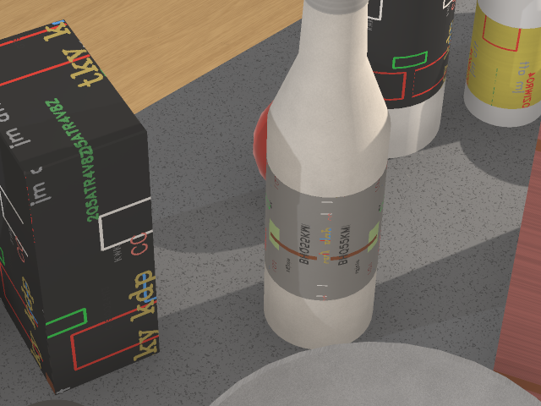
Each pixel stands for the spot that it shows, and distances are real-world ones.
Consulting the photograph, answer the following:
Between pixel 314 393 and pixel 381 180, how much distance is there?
10.9 cm

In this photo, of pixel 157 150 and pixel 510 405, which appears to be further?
pixel 157 150

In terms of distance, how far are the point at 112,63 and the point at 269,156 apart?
147.4cm

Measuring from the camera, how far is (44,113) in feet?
2.29

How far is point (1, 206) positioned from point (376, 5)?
23.9cm

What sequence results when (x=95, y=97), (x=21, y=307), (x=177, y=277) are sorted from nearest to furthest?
1. (x=95, y=97)
2. (x=21, y=307)
3. (x=177, y=277)

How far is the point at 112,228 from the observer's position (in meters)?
0.72

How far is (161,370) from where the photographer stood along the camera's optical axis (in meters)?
0.80

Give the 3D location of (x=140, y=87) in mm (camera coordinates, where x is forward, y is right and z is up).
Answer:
(2147, -184, 164)

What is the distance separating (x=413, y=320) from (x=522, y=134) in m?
0.17

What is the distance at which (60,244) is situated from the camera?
0.71 m

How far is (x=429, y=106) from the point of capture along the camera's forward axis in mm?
900

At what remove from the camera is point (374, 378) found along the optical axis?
730 millimetres

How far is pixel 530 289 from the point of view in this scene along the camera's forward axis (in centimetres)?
70.1

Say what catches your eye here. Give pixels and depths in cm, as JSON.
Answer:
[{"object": "box", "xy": [73, 211], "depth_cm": 70.3}]

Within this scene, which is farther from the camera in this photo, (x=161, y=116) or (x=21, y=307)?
(x=161, y=116)

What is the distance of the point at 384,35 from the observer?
84.8 cm

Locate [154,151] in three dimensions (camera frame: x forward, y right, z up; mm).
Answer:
(917, -70, 31)
